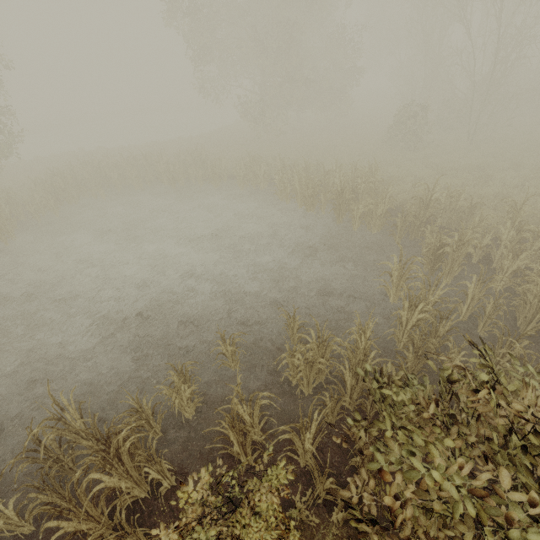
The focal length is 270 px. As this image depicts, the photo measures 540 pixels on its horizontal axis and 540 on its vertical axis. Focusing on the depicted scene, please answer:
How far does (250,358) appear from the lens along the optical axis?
690 cm

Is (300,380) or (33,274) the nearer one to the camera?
(300,380)

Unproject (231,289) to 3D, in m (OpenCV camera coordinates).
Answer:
(-1.30, 0.67, 9.16)

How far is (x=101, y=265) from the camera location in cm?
1109

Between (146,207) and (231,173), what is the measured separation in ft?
21.4

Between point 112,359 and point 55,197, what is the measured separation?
1283cm

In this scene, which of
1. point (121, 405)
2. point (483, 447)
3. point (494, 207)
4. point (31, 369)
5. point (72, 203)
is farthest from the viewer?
point (72, 203)

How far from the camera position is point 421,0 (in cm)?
2127

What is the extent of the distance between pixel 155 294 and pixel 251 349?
4300mm

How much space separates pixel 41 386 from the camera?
675 centimetres

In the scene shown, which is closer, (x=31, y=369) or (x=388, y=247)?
(x=31, y=369)

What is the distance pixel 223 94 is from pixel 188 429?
27.7 m

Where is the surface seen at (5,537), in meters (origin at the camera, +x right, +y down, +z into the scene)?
(-4.40, 4.44, 4.49)

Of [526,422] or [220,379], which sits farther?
[220,379]

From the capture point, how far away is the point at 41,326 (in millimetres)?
8500

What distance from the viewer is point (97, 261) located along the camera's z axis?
11.4 metres

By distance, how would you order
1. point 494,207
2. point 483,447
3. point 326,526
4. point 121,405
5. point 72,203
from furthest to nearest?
1. point 72,203
2. point 494,207
3. point 121,405
4. point 326,526
5. point 483,447

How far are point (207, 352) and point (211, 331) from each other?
2.39 feet

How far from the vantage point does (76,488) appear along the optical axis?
3.71 metres

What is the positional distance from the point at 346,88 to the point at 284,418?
27.9 meters

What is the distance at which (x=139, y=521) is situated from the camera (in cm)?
449

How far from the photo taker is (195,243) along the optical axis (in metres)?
11.9
